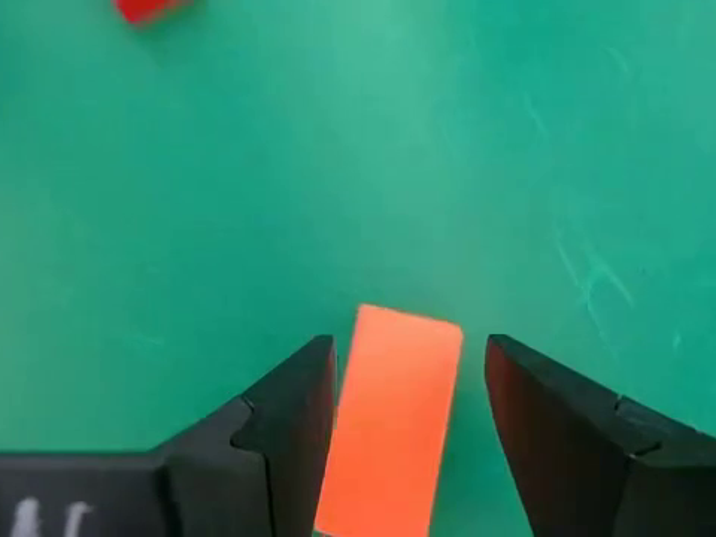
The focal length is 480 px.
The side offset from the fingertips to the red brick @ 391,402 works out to 3 millimeters left.
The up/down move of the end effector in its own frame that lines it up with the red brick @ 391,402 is 25 millimeters down.
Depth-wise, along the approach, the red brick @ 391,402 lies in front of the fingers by 16 millimeters.
